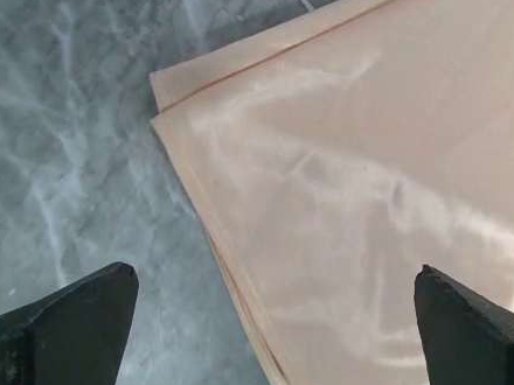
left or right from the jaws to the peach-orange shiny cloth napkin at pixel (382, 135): right
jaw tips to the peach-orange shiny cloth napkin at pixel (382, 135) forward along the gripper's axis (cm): 12.4
